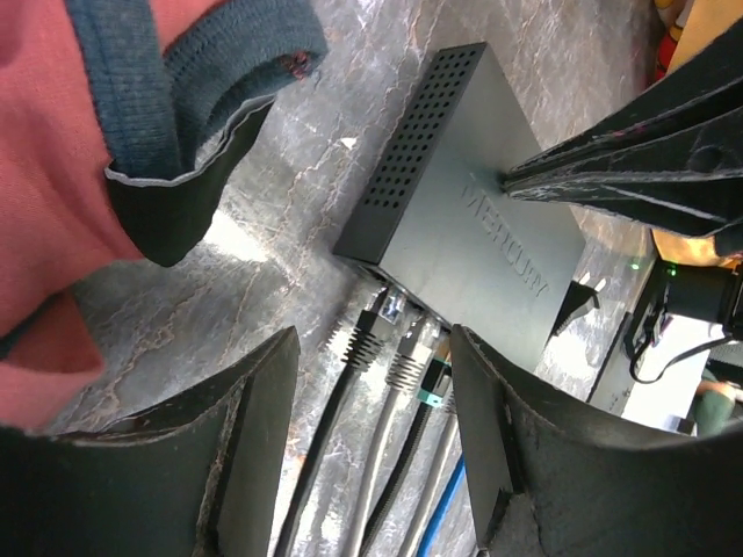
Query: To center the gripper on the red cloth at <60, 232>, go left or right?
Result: left
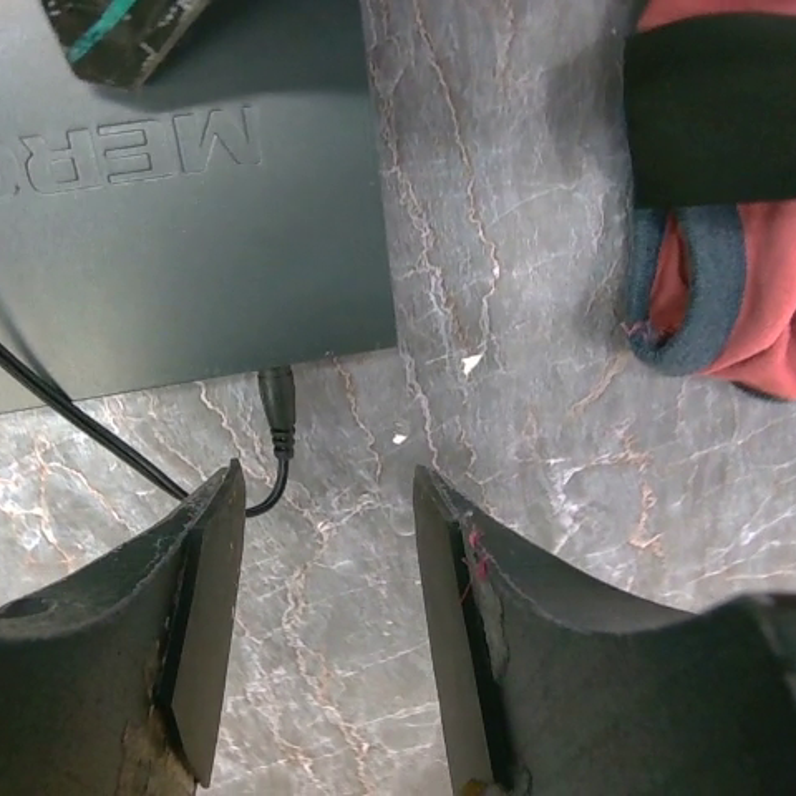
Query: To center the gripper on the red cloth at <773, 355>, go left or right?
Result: right
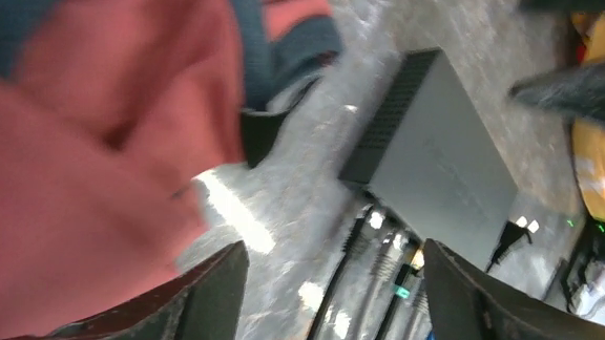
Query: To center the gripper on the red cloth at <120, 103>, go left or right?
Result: left
